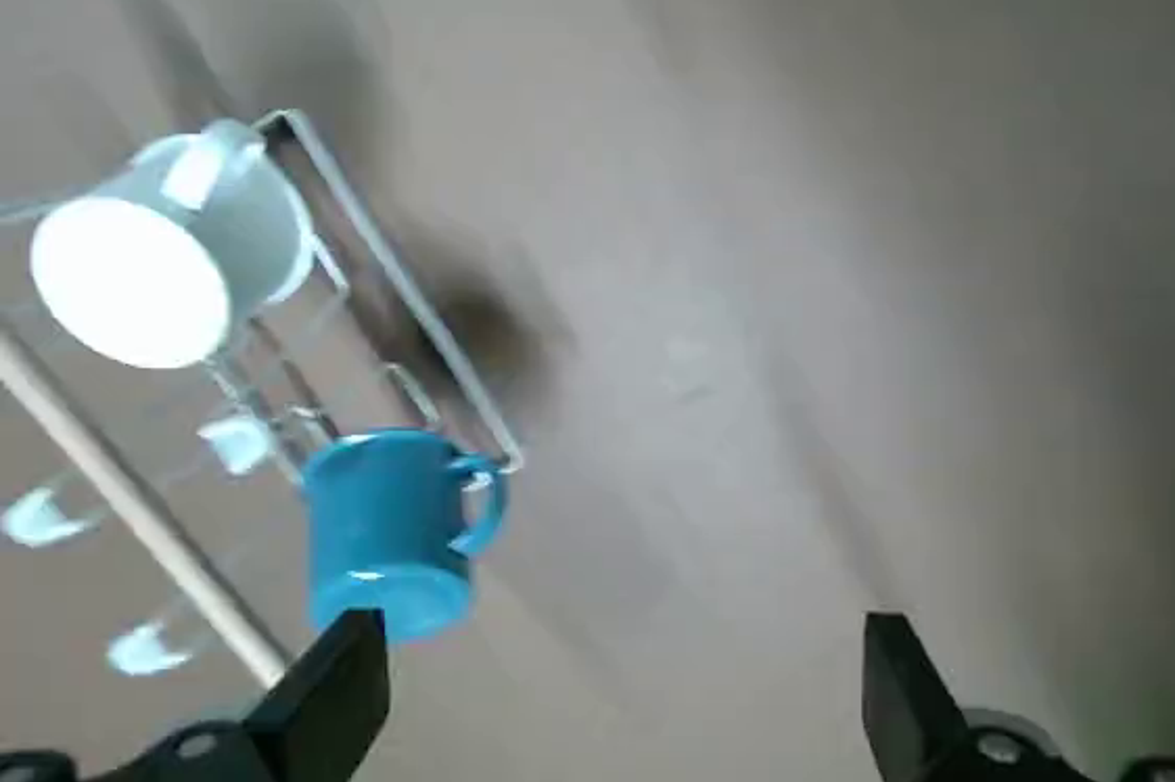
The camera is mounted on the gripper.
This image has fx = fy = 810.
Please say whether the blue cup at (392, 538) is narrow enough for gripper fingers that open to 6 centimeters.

no

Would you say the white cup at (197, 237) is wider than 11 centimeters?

no

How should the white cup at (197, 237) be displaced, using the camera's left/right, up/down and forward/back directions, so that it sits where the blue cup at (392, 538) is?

right by 5.4 centimeters, then down by 11.4 centimeters, then forward by 4.1 centimeters

